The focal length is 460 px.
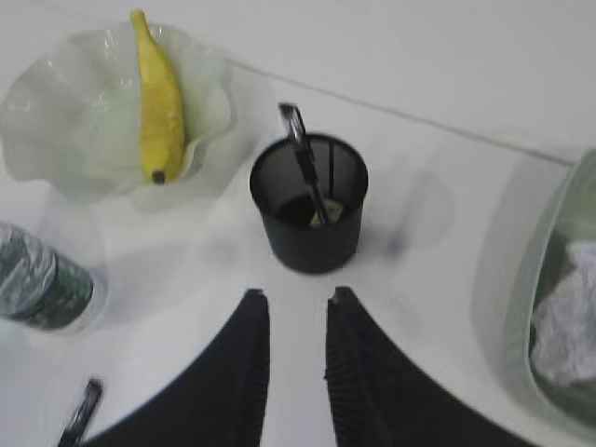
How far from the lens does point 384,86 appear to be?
1.597 ft

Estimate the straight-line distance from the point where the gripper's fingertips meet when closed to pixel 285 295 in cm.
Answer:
27.1

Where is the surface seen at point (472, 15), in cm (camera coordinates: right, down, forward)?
(19.6, -21.7, 52.5)

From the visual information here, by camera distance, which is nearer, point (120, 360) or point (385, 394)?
point (385, 394)

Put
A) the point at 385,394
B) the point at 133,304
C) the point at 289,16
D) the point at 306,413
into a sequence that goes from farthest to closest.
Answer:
the point at 289,16 > the point at 133,304 > the point at 306,413 > the point at 385,394

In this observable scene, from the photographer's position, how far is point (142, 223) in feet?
1.417

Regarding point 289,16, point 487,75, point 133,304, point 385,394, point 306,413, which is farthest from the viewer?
point 289,16

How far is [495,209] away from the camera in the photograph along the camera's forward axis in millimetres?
407

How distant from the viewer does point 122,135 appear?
1.563 ft

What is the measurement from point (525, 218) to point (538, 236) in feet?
0.300

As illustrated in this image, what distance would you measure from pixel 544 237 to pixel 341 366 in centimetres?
25.6

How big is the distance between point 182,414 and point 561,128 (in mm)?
471

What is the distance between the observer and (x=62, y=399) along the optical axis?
36.4cm

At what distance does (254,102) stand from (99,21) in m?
0.248

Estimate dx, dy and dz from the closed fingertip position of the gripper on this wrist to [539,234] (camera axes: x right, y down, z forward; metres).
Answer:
(0.167, -0.006, 0.197)

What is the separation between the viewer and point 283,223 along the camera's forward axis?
304 mm

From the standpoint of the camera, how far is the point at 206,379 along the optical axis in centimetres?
7.7

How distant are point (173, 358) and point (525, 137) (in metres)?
0.376

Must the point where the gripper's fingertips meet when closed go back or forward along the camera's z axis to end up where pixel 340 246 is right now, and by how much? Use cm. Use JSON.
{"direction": "forward", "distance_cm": 22.6}

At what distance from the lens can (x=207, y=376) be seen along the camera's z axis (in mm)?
78

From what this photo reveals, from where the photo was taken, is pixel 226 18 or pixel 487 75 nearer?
pixel 487 75

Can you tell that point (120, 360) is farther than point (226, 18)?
No

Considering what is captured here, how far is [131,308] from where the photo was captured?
1.291 feet

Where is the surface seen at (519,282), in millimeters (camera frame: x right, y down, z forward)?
(167, 59, 352)

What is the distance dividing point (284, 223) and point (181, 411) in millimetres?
237

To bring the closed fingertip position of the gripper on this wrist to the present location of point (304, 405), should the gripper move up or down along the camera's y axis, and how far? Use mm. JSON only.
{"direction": "down", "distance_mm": 125}

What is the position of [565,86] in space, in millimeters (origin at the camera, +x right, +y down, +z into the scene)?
(268, -121, 464)
